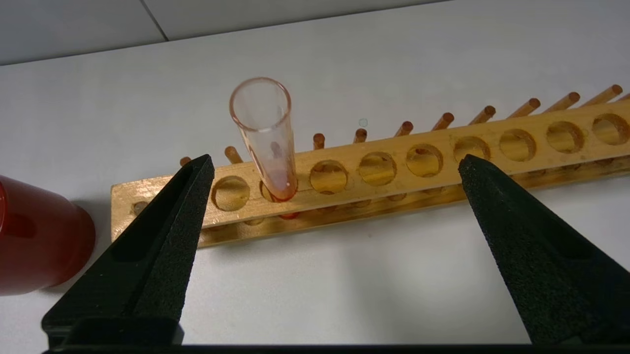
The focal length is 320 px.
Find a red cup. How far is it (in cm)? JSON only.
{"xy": [40, 236], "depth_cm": 21.3}
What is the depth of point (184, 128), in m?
0.31
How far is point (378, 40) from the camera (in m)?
0.34
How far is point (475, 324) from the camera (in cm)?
24.4
